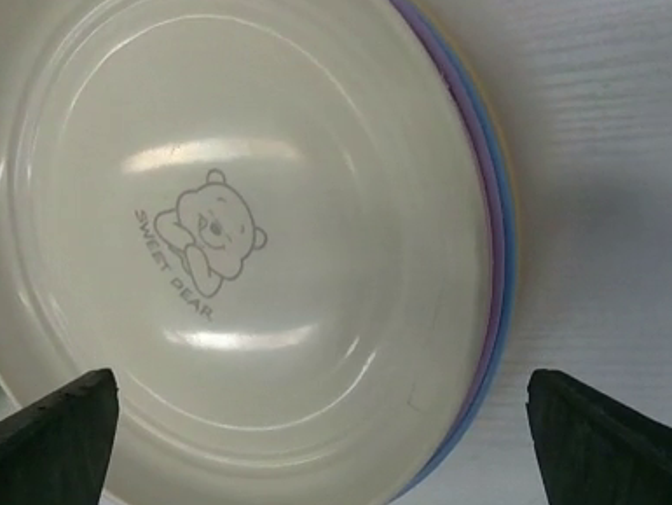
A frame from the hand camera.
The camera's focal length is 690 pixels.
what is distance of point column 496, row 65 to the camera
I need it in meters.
About 0.215 meters
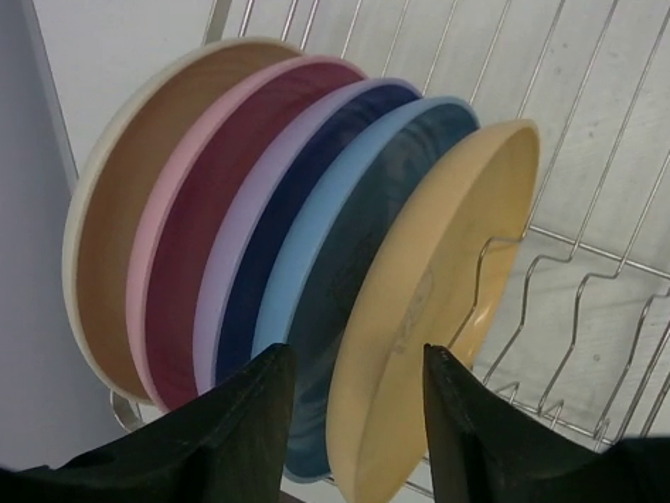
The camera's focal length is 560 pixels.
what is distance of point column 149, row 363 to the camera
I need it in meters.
About 0.210 meters
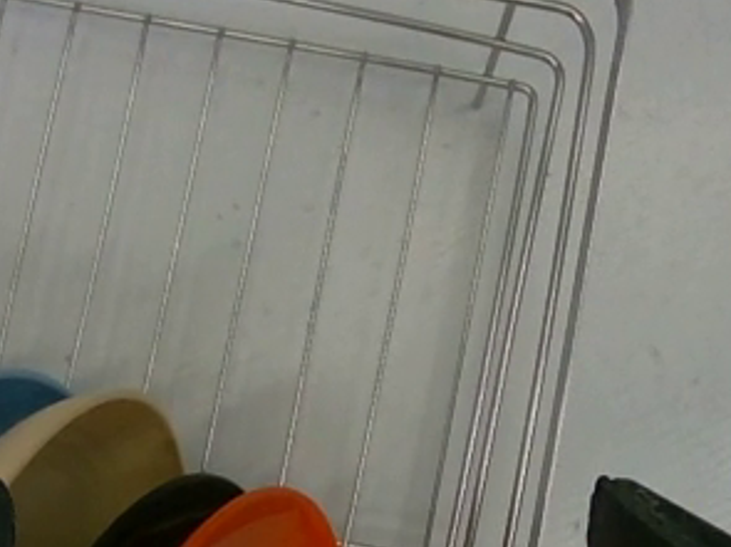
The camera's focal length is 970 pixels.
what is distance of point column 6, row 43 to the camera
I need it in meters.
About 0.416 meters
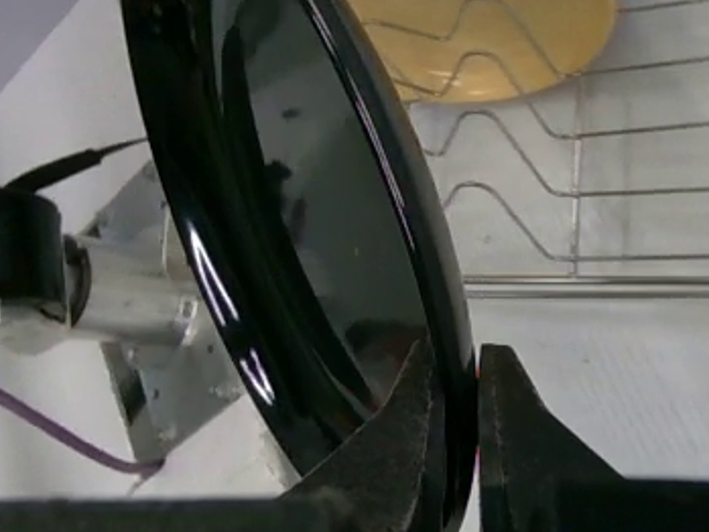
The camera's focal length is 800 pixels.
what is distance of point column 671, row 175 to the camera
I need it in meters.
About 0.361 meters
